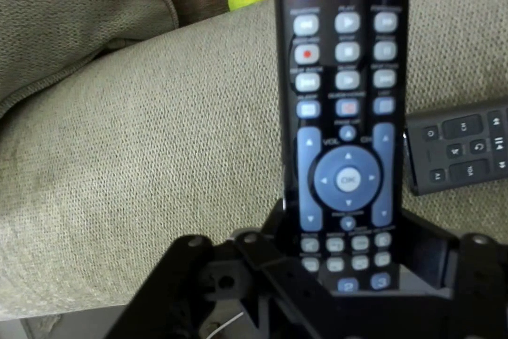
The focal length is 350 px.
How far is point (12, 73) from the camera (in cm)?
29.8
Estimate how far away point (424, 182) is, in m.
0.211
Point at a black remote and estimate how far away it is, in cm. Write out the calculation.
Position in the image: (348, 179)
Opposite edges: (282, 145), (402, 145)
Size in pixels = 402 - 282 = 120 px
Physical size ~ 5.0 cm
Depth = focal length * physical size / size in pixels = 350 * 5.0 / 120 = 14.6 cm
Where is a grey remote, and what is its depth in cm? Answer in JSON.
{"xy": [477, 141], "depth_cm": 19.8}
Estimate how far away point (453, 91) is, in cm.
22.1
